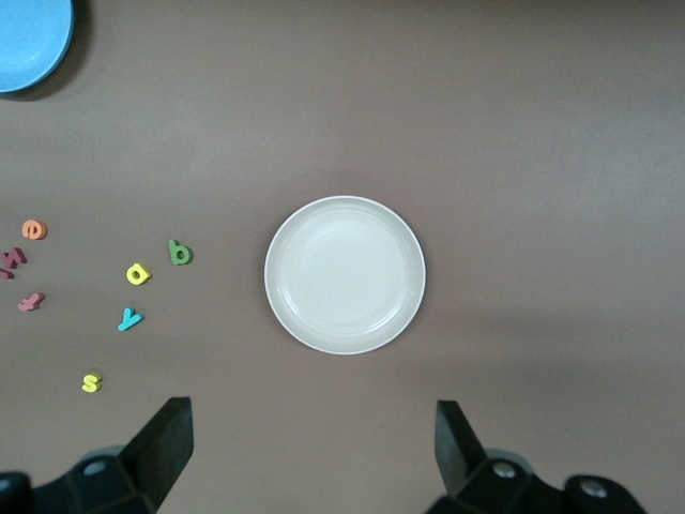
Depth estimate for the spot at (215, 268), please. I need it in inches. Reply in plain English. Looking through the camera, the spot at (215, 268) is about 21 in away.
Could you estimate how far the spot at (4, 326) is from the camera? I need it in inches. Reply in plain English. Seen from the camera, the spot at (4, 326) lies at a depth of 22 in.
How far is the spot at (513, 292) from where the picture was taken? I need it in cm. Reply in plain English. The spot at (513, 292) appears at a camera distance of 53 cm.
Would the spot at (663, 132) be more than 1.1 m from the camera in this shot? no
